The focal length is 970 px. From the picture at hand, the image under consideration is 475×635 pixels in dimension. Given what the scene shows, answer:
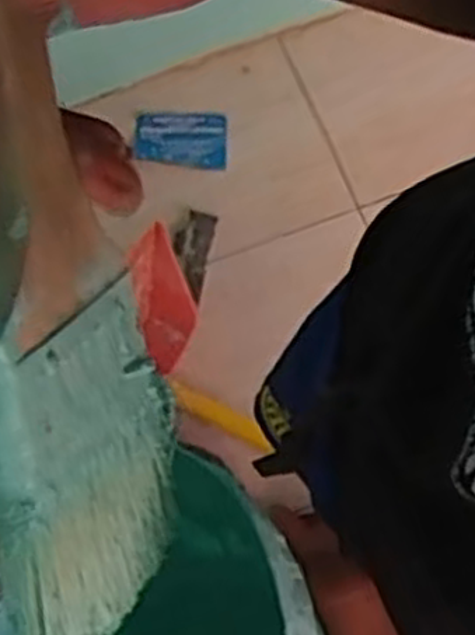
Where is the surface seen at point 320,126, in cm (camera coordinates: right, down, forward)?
(13.4, -31.4, 160.1)

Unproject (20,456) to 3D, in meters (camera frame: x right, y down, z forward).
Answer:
(-0.042, 0.027, 0.184)

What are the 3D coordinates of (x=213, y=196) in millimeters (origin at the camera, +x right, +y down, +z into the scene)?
(-40, -194, 1554)

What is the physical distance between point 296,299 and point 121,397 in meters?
1.334

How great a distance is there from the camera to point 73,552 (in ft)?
0.653

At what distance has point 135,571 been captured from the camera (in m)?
0.227

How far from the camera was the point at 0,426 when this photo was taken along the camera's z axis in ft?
0.599

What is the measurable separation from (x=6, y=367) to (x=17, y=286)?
16 millimetres

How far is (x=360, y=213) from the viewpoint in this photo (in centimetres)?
163.7

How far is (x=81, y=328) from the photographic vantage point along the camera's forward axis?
207 millimetres

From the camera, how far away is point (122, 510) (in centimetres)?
22.1

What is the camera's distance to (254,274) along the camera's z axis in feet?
5.037

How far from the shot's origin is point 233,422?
1.446m

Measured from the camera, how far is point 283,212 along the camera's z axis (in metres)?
1.595

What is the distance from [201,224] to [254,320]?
0.176 metres

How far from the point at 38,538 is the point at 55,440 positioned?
1.9 centimetres
